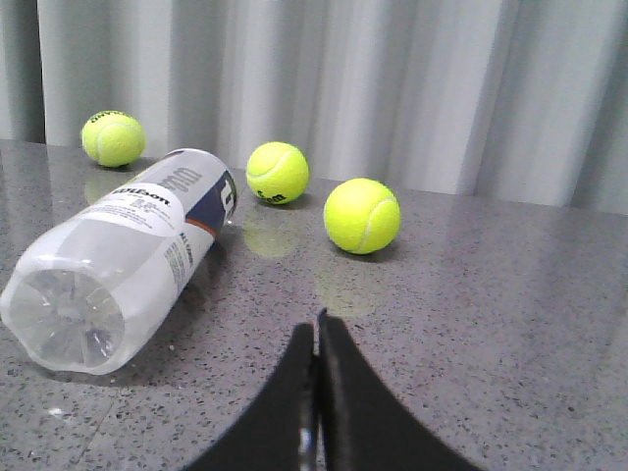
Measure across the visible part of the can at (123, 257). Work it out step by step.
Actual size ≈ 6.9 cm
Endpoints: (79, 213), (172, 305)
Size in pixels = √((172 - 79)² + (305 - 213)²) = 131 px
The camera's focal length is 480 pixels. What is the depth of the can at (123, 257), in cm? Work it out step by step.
Distance = focal length · actual size / size in pixels = 480 · 6.9 / 131 = 25.3 cm
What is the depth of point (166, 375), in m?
0.251
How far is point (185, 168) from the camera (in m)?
0.359
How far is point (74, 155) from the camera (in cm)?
60.8
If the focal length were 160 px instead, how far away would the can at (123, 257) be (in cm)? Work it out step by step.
Distance = focal length · actual size / size in pixels = 160 · 6.9 / 131 = 8.4 cm
